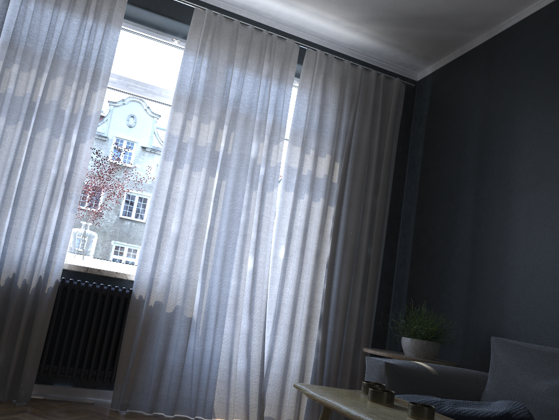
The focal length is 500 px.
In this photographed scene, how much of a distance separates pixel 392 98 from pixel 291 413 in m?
2.57

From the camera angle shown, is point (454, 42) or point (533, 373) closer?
point (533, 373)

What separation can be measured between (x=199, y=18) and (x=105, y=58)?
74cm

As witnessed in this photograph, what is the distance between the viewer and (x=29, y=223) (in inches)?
119

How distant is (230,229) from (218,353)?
0.83 metres

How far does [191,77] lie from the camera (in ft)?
11.7

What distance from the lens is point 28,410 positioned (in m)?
2.77

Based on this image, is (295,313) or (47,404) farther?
(295,313)

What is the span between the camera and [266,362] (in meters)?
3.48

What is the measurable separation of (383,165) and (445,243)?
31.1 inches

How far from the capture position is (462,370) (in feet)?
8.93

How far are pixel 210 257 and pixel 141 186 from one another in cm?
81

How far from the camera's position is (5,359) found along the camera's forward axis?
2.92 metres

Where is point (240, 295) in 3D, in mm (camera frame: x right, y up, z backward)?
(-268, -576, -3404)

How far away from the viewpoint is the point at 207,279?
3.36 meters

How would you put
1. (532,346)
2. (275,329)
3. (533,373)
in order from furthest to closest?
(275,329), (532,346), (533,373)

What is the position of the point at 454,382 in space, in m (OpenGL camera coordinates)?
(0.92, -0.90, -2.62)

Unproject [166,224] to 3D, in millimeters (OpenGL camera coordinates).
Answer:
(-742, -96, -3319)

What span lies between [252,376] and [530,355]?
1.73 m

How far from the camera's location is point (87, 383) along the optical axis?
3.22 metres

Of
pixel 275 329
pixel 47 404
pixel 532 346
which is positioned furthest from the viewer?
pixel 275 329

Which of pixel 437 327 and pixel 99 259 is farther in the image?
pixel 99 259

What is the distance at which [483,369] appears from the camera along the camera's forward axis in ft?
10.1
